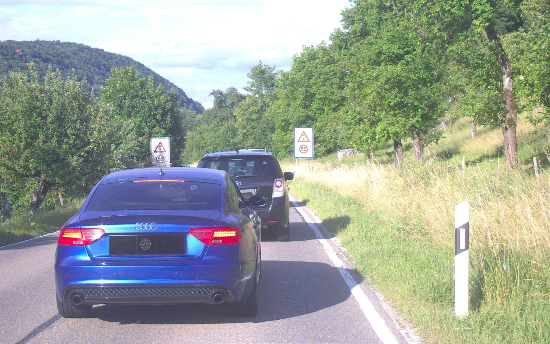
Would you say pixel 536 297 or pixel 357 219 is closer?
pixel 536 297

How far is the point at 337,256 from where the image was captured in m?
15.0

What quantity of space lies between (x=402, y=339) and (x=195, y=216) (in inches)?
79.2

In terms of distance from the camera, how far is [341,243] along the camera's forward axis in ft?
56.6

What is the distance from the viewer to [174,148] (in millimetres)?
65775

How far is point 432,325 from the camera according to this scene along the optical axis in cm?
848

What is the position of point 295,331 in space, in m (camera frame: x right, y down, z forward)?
(0.19, 1.41, 8.54)

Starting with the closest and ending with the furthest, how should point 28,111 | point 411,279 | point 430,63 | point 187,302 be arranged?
point 187,302, point 411,279, point 430,63, point 28,111

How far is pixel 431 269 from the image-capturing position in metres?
11.1

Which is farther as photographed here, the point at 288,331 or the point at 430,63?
the point at 430,63

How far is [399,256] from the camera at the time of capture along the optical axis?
42.9ft

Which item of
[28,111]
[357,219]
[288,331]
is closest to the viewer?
[288,331]

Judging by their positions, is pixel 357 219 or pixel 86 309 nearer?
pixel 86 309

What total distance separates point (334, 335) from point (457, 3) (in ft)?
48.3

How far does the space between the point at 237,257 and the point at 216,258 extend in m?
0.19

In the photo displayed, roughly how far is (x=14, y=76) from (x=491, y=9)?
79.2 ft

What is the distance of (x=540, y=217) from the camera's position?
10610mm

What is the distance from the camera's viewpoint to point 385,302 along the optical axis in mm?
10284

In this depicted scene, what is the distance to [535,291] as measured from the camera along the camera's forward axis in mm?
9236

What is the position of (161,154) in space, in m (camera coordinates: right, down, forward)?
(-7.45, -0.93, 65.78)

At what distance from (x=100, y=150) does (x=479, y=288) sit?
3465cm

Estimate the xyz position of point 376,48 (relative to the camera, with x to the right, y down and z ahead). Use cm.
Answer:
(375, -431, 3564)

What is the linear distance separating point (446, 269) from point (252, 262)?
320 centimetres
